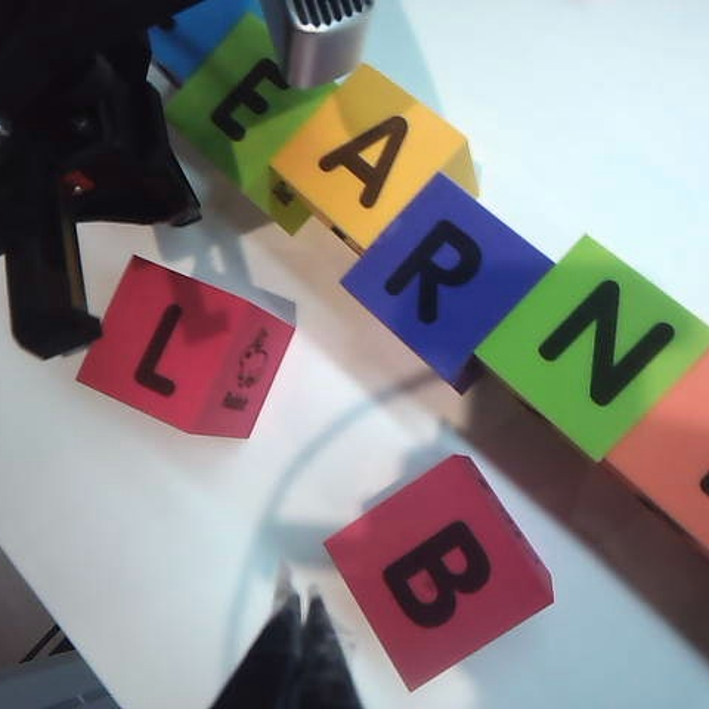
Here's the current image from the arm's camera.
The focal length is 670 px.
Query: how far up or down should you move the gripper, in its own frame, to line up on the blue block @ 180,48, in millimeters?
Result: Up 46 millimeters.
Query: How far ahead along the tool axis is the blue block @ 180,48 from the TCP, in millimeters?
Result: 215 millimeters.
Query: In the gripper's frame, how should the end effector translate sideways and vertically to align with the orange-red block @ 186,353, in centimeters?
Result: Left 6 centimeters, down 4 centimeters.
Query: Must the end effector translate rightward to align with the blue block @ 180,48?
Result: No.
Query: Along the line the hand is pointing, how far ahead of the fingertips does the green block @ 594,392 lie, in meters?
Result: 0.10 meters.
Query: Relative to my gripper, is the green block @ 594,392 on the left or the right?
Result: Right.
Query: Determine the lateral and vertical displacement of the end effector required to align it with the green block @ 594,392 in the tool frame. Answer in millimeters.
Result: Right 75 millimeters, down 33 millimeters.
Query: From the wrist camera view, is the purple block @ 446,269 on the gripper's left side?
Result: No.
